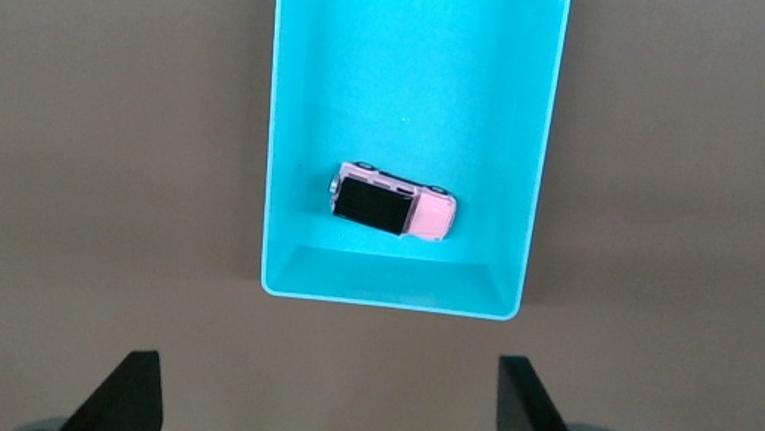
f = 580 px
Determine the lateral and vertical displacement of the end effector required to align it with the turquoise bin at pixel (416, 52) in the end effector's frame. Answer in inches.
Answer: Right: 2 inches, up: 5 inches.
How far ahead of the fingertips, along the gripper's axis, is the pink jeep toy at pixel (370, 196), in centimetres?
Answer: Roughly 40 centimetres.
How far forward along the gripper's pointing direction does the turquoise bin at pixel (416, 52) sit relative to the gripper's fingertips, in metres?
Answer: Roughly 0.43 metres.
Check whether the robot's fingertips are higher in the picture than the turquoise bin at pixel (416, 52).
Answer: No.
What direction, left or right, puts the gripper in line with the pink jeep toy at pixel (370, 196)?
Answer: Right.
